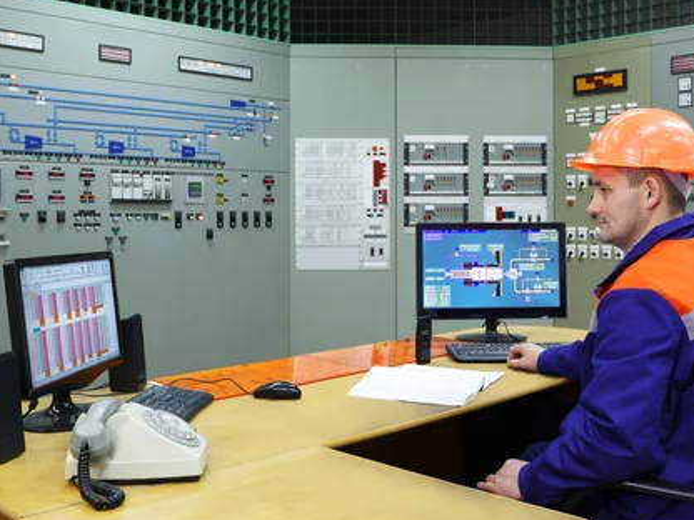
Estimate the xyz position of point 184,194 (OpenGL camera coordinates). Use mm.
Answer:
(-1060, 431, -5180)

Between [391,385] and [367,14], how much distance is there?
444 centimetres

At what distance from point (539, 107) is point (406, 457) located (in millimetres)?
3651

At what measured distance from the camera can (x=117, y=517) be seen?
1.29 m

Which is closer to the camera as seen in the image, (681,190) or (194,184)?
(681,190)

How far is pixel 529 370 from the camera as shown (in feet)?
7.91

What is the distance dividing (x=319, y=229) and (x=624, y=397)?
430 centimetres

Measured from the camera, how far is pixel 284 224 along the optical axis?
566 centimetres

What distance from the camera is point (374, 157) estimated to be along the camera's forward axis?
5596 millimetres

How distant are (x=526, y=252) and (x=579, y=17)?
3.46 meters

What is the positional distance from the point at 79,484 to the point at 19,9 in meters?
3.89

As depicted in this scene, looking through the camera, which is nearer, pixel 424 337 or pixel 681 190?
pixel 681 190

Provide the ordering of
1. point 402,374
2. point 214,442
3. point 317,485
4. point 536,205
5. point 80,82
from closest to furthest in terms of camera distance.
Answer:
point 317,485 → point 214,442 → point 402,374 → point 80,82 → point 536,205

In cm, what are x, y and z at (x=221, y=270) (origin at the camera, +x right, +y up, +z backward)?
(-86, -7, -539)

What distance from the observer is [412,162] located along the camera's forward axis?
18.4 feet

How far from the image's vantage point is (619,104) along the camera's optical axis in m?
5.39

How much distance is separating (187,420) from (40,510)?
0.54 metres

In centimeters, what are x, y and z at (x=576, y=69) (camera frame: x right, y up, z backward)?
(166, 138, -556)

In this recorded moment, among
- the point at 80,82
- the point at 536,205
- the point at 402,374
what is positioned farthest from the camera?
the point at 536,205

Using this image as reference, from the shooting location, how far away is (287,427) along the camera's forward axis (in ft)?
5.90

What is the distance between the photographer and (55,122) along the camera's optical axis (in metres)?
4.68

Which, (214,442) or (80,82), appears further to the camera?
(80,82)

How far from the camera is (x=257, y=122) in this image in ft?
18.1
